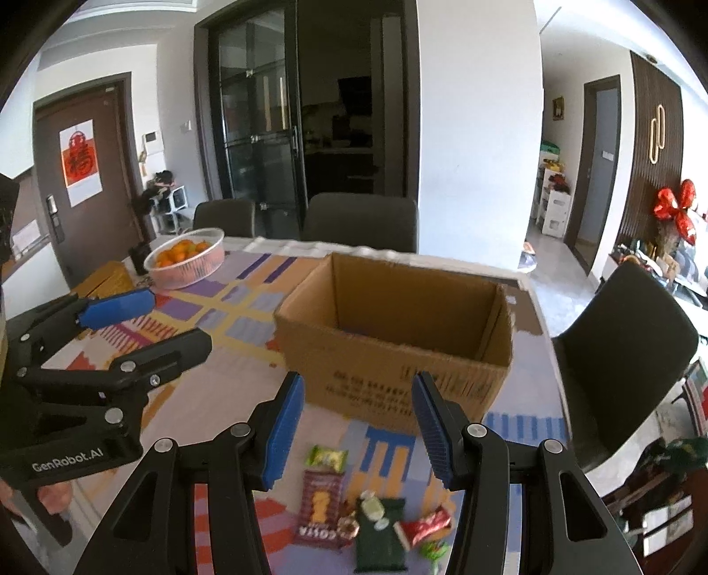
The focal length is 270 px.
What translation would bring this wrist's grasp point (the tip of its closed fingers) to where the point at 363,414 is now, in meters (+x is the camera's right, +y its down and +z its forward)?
(0.005, 0.094, 0.179)

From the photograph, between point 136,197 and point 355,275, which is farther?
point 136,197

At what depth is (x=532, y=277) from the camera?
6.488 feet

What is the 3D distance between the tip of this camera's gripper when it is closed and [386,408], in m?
0.171

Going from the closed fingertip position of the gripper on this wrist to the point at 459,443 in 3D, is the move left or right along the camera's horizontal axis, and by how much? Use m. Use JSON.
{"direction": "right", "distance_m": 0.031}

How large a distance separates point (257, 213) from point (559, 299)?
242.4 centimetres

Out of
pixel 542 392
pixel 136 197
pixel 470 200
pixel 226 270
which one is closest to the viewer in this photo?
pixel 542 392

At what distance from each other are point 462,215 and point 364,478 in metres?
1.305

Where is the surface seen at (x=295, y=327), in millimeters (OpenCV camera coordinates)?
(-59, 22, 255)

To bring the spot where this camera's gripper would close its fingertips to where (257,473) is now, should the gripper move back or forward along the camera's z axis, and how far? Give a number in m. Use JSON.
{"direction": "back", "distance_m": 0.067}

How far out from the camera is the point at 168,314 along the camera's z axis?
0.512 m

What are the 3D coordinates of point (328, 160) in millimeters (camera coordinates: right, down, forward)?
(-388, -1859, 3152)

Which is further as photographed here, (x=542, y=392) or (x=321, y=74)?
(x=321, y=74)

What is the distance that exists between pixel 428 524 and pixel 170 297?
27.37 inches

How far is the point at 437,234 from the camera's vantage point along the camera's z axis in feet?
4.507

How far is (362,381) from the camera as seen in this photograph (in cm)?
26.6

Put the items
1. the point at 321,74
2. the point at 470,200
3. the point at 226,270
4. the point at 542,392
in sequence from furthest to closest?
1. the point at 321,74
2. the point at 470,200
3. the point at 226,270
4. the point at 542,392

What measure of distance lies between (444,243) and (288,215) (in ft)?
3.501

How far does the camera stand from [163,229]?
6.084ft

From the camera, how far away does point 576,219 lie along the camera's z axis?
2414mm

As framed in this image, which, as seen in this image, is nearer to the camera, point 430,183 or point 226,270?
point 226,270

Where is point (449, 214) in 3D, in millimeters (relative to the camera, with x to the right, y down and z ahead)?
(468, -460, 1289)

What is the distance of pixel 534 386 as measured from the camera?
13.38 inches

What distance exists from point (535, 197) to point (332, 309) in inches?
155.45

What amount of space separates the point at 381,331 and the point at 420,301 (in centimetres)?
8.6

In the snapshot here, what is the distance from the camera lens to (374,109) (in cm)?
131.1

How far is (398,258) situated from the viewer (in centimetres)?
67.3
